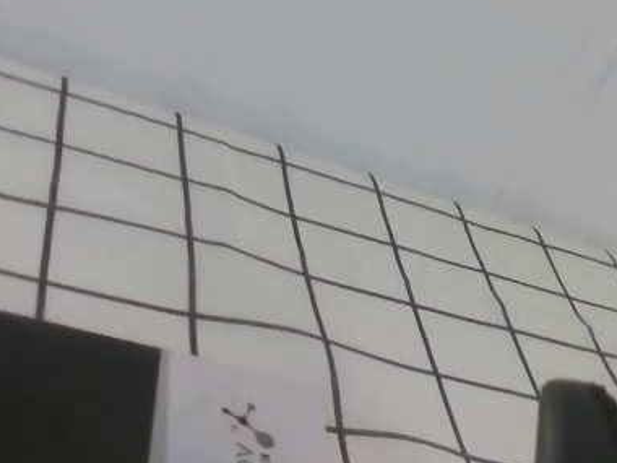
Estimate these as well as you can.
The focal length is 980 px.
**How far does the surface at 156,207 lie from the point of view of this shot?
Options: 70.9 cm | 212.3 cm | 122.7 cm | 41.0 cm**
41.0 cm

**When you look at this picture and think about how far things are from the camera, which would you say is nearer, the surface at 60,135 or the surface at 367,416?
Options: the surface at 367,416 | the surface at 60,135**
the surface at 367,416

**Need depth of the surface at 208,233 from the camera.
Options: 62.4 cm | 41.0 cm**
41.0 cm

